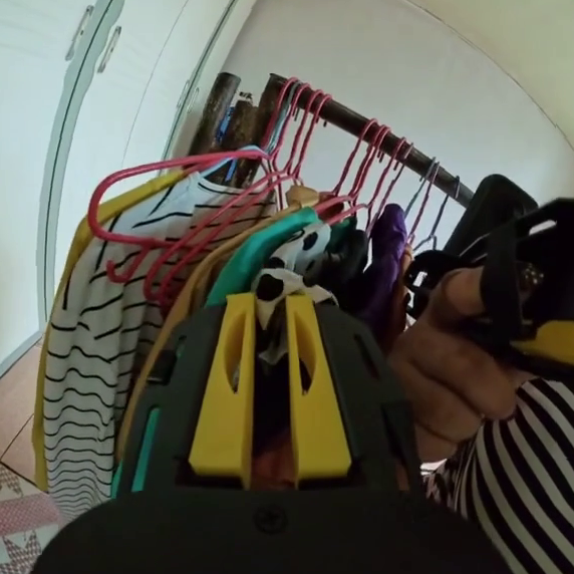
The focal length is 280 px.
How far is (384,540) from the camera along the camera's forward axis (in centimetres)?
4.0

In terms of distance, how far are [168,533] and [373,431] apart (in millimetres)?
56

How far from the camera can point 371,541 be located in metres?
0.040

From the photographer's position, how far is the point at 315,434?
6.7cm

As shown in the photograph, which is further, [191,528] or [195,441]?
[195,441]

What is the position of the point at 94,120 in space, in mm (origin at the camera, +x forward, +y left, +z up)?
(1026, 904, 820)

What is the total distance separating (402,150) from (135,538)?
2.045 feet

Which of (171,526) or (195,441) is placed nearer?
(171,526)

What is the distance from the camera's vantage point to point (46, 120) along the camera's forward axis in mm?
740

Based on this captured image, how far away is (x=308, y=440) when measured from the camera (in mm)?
66

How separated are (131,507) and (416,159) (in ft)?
2.082

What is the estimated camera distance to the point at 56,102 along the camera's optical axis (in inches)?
29.13

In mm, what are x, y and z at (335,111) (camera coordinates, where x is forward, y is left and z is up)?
(481, -96, 336)

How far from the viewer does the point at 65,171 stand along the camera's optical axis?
1002mm

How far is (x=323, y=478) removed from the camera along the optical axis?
5.9 centimetres

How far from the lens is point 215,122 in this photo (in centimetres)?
51.0

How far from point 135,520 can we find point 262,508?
27mm

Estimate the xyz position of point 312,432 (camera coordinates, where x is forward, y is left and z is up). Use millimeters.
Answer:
(68, -7, -38)

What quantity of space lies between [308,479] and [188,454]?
3.1cm
